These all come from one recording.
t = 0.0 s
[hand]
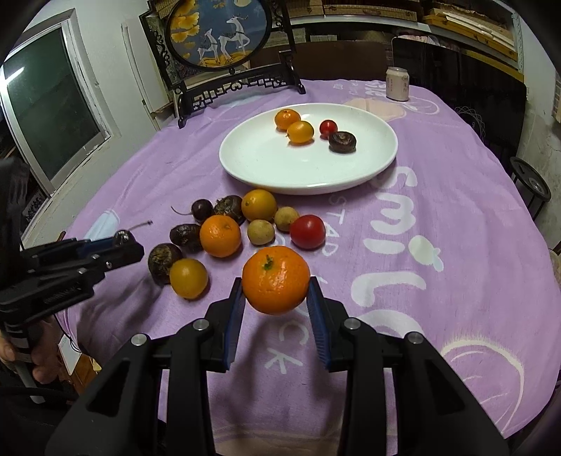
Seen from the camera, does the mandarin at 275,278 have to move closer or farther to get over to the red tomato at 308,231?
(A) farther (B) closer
A
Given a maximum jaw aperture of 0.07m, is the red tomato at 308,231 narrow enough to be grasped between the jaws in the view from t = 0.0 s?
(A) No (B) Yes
B
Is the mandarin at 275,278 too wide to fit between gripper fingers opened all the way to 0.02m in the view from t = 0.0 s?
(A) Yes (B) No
A
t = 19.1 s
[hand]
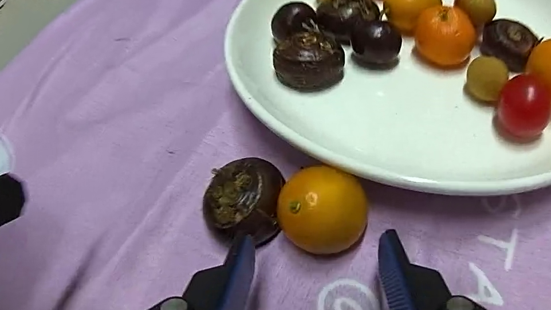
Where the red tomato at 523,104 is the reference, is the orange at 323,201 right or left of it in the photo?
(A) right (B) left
B
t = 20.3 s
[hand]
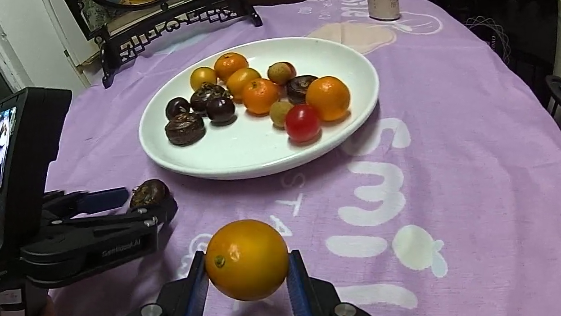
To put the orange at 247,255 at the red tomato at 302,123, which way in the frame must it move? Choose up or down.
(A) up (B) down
A
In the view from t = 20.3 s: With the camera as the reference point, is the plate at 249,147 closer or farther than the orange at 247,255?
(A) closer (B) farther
B
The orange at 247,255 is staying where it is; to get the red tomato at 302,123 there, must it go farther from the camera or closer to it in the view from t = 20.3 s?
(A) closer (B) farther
A
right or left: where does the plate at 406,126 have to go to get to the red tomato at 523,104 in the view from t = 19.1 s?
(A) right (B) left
A
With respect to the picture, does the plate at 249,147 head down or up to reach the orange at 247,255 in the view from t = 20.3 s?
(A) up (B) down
B
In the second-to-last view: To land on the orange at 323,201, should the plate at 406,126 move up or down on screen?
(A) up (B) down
B
